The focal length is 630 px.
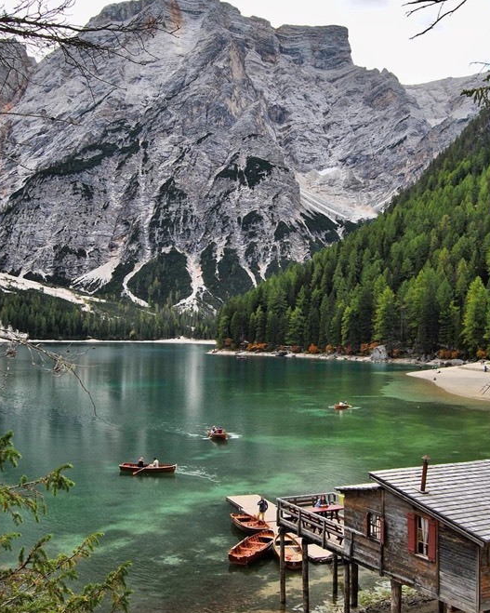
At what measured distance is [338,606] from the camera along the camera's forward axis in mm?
28103

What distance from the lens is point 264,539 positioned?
1345 inches

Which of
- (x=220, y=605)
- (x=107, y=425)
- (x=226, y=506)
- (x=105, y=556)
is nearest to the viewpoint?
(x=220, y=605)

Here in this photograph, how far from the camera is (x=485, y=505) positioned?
2143 cm

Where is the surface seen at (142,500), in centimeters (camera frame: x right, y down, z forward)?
(-683, 1302, 4344)

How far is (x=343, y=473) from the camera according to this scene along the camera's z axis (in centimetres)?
4724

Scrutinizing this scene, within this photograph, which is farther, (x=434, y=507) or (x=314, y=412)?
(x=314, y=412)

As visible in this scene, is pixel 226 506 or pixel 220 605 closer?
pixel 220 605

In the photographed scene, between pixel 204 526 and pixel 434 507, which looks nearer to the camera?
pixel 434 507

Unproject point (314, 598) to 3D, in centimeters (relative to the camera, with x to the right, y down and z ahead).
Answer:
(316, 1312, 2897)

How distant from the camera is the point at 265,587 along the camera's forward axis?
1182 inches

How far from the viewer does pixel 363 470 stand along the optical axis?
47.6 m

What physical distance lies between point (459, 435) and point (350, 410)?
18.5 metres

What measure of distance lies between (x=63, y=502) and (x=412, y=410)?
149 feet

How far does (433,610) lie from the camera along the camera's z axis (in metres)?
26.1

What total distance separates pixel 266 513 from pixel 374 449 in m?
19.1

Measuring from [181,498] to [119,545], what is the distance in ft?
32.0

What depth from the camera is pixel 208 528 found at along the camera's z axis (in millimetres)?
37603

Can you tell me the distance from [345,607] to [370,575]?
25.0 feet

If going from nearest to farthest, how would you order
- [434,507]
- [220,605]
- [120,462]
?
[434,507] → [220,605] → [120,462]

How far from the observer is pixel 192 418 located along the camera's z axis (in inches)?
2978

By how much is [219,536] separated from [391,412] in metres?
42.6

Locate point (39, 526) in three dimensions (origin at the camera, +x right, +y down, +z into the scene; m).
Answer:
(-11.75, 12.60, 37.39)
